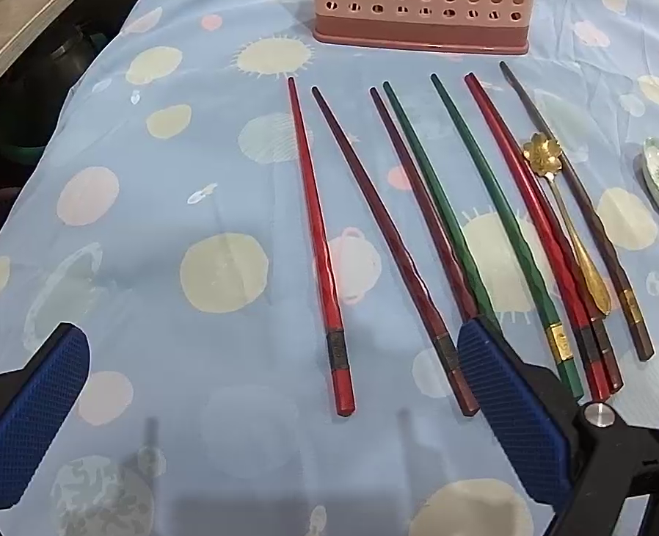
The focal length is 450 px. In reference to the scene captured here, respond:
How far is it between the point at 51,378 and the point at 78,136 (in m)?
0.273

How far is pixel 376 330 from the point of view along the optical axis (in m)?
0.215

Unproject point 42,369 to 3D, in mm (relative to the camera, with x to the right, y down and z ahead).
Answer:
(-63, 26, 85)

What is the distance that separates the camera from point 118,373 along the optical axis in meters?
0.202

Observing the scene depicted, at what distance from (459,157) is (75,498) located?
0.282 meters

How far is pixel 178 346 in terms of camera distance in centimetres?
21.1

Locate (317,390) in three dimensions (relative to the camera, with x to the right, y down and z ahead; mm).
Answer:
(-4, 56, 200)

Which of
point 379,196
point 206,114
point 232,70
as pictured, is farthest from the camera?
point 232,70

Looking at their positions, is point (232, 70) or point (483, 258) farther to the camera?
point (232, 70)

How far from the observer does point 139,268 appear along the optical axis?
0.768 feet

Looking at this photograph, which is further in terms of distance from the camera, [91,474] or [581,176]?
[581,176]

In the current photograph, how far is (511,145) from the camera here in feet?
0.875

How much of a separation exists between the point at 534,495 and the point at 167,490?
154 millimetres

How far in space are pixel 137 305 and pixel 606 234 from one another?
26.6cm

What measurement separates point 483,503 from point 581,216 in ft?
0.551

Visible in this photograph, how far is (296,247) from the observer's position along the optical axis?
240 millimetres

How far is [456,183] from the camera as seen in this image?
25.8cm

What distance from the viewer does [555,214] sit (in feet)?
0.778

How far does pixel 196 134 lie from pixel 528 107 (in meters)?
0.236

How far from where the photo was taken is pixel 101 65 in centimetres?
34.7

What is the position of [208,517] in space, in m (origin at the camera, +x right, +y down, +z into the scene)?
(-0.047, 0.109, 0.168)

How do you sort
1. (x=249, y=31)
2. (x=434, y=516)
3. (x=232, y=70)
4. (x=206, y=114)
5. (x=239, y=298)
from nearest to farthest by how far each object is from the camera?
1. (x=434, y=516)
2. (x=239, y=298)
3. (x=206, y=114)
4. (x=232, y=70)
5. (x=249, y=31)

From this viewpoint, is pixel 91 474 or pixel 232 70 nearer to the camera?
pixel 91 474
